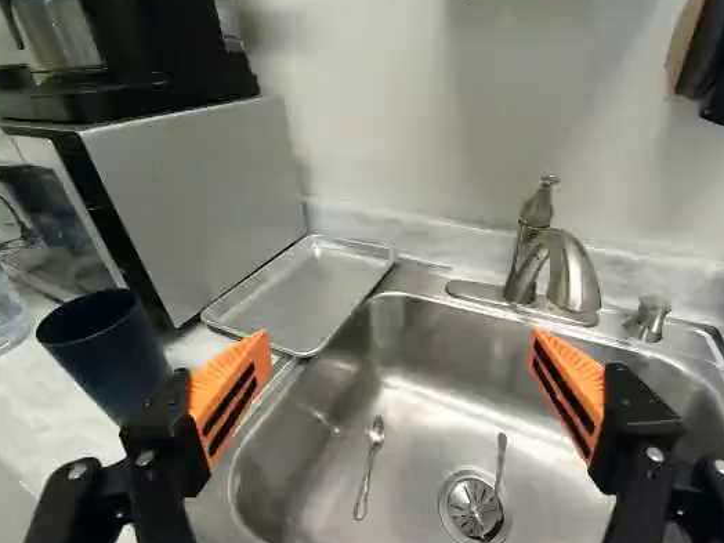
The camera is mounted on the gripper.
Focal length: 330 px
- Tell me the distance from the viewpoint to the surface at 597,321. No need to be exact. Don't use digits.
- Fifty-one centimetres
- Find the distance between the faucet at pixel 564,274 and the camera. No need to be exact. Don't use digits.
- Thirty-two centimetres
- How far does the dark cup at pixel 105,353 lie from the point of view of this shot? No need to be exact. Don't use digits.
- Thirty-six centimetres
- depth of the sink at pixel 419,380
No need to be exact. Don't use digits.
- Sixty-seven centimetres
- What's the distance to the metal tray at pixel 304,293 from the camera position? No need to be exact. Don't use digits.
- Sixty-five centimetres
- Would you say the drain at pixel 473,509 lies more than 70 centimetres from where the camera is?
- No
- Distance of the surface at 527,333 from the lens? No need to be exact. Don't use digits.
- Fifty-three centimetres
